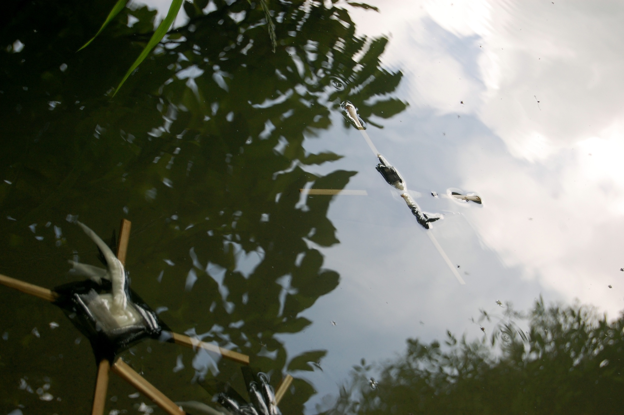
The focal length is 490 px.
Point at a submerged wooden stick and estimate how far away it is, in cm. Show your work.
Position in the image: (210, 348)
Endpoints: (171, 334), (248, 360)
Span in pixels = √((248 - 171)² + (360 - 334)²) = 81 px
Physical span ≈ 8.0 cm
Distance = focal length · physical span / span in pixels = 490 · 8.0 / 81 = 48.4 cm
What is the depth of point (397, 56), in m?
0.687
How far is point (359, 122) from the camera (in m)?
0.633
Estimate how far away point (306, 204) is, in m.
0.573
